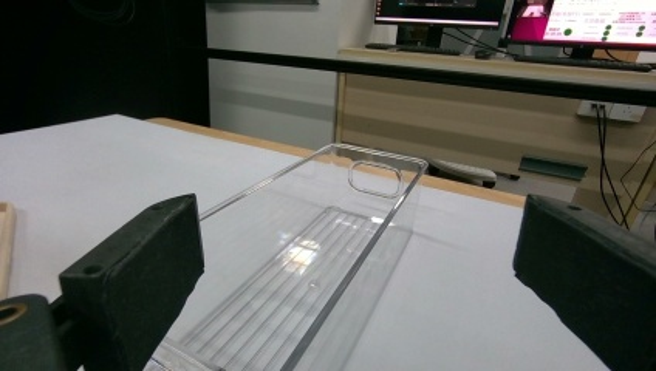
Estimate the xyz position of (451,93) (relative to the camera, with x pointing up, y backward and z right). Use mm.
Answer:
(369, -1353, 500)

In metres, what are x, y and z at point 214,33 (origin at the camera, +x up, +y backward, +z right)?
(0.789, -1.739, -0.586)

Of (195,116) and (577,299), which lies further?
(195,116)

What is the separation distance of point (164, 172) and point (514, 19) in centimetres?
167.4

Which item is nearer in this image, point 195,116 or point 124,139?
point 124,139

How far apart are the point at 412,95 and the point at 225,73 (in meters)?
1.01

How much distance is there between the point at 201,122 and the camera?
1.66m

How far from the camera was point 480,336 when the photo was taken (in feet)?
0.71

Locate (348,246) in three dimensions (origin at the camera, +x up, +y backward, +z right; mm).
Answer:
(-55, -299, 19)

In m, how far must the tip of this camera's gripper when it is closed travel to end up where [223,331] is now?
0.15

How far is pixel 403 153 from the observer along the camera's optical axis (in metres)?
1.55

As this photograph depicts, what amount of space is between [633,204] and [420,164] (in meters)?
1.35

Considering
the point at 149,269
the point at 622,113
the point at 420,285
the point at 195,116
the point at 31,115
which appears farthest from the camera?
the point at 195,116

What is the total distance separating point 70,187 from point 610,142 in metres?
1.51

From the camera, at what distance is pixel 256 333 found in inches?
8.14

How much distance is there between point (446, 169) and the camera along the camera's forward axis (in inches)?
81.53

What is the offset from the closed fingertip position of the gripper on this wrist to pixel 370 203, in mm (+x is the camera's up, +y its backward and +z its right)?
(-11, -203, 32)

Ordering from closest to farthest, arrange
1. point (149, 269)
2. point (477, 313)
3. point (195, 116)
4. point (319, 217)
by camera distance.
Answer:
1. point (149, 269)
2. point (477, 313)
3. point (319, 217)
4. point (195, 116)

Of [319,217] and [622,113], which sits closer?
[319,217]

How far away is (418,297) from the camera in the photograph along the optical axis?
0.805 feet

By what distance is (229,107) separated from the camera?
1.87 meters

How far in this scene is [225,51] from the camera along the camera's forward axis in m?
1.41

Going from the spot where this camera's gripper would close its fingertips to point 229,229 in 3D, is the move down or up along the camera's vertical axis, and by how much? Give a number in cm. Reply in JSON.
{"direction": "down", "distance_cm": 2.3}

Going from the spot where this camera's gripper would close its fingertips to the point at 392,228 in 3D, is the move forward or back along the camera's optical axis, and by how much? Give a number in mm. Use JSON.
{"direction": "forward", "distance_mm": 107}

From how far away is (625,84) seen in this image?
38.97 inches

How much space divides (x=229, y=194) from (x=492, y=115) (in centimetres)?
123.0

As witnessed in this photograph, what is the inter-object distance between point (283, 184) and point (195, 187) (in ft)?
0.58
